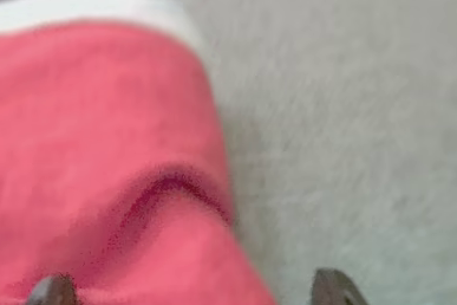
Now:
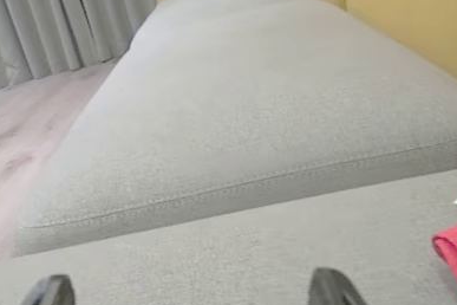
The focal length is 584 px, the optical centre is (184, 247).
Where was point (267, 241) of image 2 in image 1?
[190, 9]
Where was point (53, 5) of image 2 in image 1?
out of view
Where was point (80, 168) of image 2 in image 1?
out of view
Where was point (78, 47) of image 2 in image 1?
out of view
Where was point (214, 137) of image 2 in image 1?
out of view
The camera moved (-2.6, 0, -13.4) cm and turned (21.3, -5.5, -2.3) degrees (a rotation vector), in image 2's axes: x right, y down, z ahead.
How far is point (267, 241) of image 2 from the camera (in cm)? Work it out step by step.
Match in image 1: (190, 9)
Lens distortion: small
Without the rotation = (190, 9) rotated by (-21.3, 5.5, 2.3) degrees = (249, 239)
Disparity in x = 249 - 267 = -18 px
Pixels from centre = 249 - 184 = 65 px
Depth = (focal length * move right - pixels from centre * move ahead) / disparity = (584 * (-2.6) - 65 * (-13.4)) / (-18) = (-1518.4 - (-871)) / (-18) = -647.4 / (-18) = 36.0 cm
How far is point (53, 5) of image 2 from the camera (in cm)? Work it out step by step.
Match in image 1: out of view, so can't triangulate
Estimated depth: about 353.9 cm
